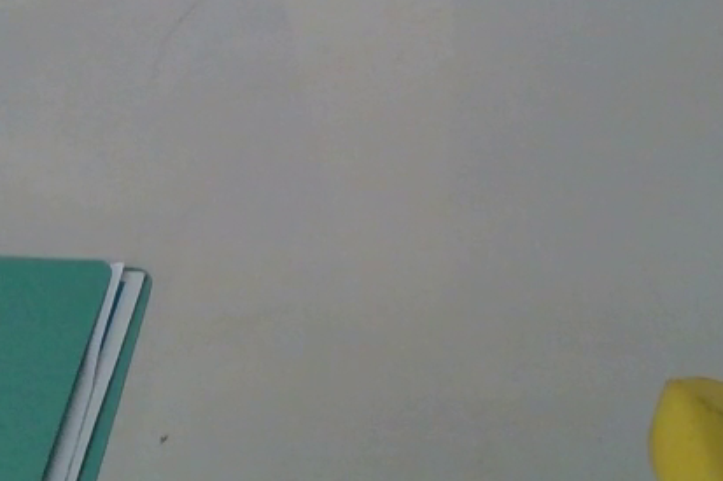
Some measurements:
EE vertical move in image to aim at the files at (88, 417) ... Down
the files at (88, 417) L/R of the jaws ... Left
approach-axis distance from the jaw tips to the files at (88, 417) ... 0.06 m
